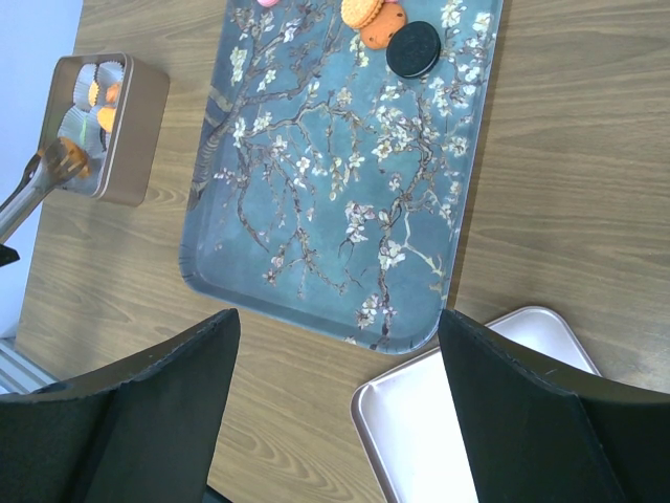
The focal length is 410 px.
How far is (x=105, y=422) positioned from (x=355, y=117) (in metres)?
0.35

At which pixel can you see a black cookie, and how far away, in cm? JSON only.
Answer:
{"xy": [411, 49], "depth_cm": 34.5}

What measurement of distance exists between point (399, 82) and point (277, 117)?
134 millimetres

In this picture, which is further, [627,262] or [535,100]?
[535,100]

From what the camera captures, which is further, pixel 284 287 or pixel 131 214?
pixel 131 214

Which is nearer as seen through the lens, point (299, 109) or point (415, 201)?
point (415, 201)

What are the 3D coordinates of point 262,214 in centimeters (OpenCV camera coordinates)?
(-8.0, -4.1, 42.4)

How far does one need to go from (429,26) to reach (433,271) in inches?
8.02

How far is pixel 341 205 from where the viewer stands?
1.237 feet

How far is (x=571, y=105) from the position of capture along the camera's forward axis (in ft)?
0.96

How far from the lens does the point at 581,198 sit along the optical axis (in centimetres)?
28.5

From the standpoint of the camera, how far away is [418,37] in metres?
0.34

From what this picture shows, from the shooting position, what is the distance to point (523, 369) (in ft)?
0.28

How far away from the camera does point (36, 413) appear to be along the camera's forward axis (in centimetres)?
5.1

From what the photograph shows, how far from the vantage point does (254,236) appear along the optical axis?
426 millimetres

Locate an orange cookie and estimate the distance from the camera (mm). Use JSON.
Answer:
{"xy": [73, 154], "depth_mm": 545}

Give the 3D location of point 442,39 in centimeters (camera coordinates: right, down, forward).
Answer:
(8.7, -18.1, 34.3)

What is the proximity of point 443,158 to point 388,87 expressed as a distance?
0.283 ft

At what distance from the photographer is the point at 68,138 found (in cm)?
56.7
